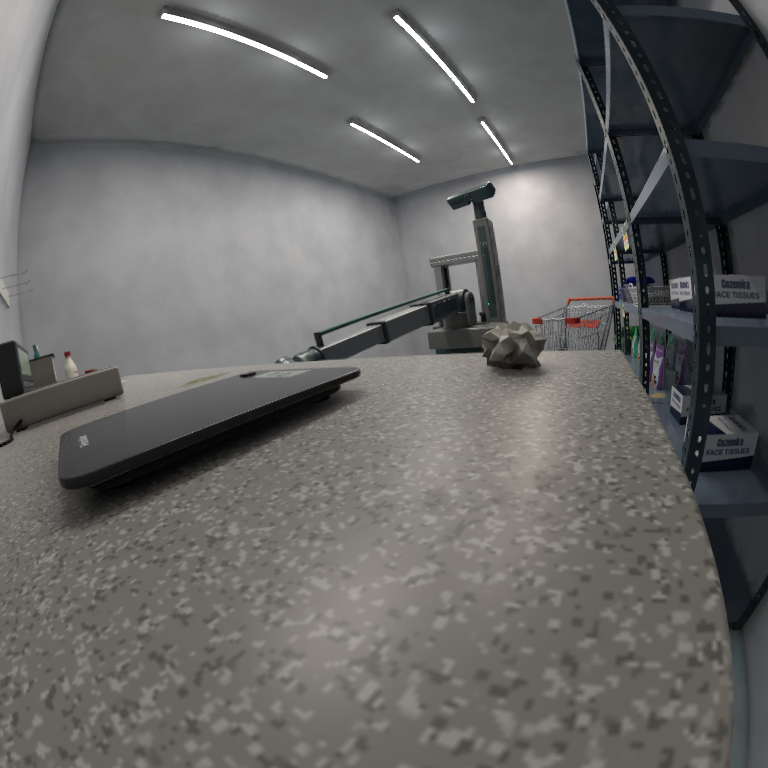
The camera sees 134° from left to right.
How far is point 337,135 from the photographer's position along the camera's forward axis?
2376 millimetres

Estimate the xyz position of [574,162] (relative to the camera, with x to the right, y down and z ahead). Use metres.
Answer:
(2.295, -2.668, 2.870)

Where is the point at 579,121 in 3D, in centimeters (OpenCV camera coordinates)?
(187.5, -251.8, 204.6)

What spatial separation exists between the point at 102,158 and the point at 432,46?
2.349 metres

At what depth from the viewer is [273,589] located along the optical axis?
64 millimetres

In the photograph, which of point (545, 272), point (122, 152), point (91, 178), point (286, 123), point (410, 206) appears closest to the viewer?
point (91, 178)

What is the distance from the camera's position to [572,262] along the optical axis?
10.825ft

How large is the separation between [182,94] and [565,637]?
263.4 centimetres

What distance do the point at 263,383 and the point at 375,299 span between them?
3.936 m

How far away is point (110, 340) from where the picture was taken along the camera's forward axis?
1631mm

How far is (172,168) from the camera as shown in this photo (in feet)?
5.962

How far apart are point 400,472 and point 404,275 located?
15.698 ft

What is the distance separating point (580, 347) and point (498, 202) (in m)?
2.087

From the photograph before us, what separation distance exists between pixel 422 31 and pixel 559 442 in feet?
7.649

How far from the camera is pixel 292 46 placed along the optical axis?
113.7 cm

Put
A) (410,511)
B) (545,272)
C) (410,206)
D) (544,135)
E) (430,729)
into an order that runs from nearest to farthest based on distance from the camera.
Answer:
(430,729), (410,511), (544,135), (545,272), (410,206)

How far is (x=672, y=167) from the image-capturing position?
0.369 meters

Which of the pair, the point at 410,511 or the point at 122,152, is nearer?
the point at 410,511

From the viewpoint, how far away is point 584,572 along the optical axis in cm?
5.4

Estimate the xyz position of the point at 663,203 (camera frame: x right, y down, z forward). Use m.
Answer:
(0.932, -0.602, 0.697)

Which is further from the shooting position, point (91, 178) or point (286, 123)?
point (286, 123)

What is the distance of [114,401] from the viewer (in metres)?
0.447
